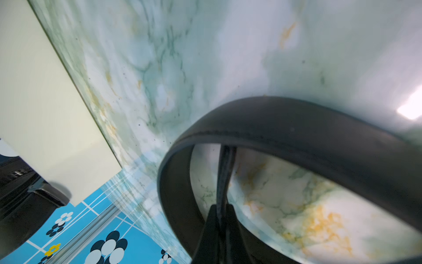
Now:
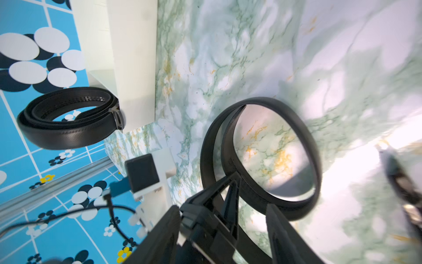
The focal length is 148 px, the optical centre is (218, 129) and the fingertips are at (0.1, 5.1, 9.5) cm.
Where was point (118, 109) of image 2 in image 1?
[44, 183]
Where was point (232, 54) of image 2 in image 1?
[147, 34]
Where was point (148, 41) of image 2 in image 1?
[55, 72]
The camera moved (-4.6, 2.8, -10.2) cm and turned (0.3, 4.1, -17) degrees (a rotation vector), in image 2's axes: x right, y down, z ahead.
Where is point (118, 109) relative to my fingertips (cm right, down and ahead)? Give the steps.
Match in image 1: (44, 183)
Lens distortion: small
With the camera's turn undone = (44, 183) rotated by (-0.3, -4.1, 17) degrees = (7, 129)
Disparity in x = 7 - 118 = -111 px
Pixels from centre = 7 - 218 = -211 px
Depth = (focal length * move right - pixels from centre * move ahead) / disparity = (148 * (-4.6) - (-211) * (-10.2)) / (-111) = (-680.8 - 2152.2) / (-111) = -2833 / (-111) = 25.5 cm
Right of the camera ~ -17.5 cm
Down from the camera ~ -3.2 cm
From the fingertips = (right, down, depth) - fingertips = (-17.5, -3.2, 25.5) - (0.1, 5.1, 9.5) = (-17.6, -8.3, 16.0) cm
Between the fingers? no
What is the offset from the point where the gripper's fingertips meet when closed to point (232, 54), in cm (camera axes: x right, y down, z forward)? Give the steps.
Match in image 1: (147, 34)
Lens distortion: small
With the camera's turn undone = (147, 34) rotated by (-0.3, -4.1, 17) degrees = (166, 14)
Disparity in x = 166 - 232 = -66 px
Pixels from centre = 166 - 218 = -52 px
Depth = (focal length * move right - pixels from centre * move ahead) / disparity = (148 * (-4.6) - (-52) * (-10.2)) / (-66) = (-680.8 - 530.4) / (-66) = -1211.2 / (-66) = 18.4 cm
Right of the camera ~ 1.6 cm
Down from the camera ~ -8.7 cm
From the fingertips = (right, down, depth) - fingertips = (1.6, -8.7, 18.4) - (0.1, 5.1, 9.5) = (1.5, -13.8, 8.9) cm
Between the fingers? no
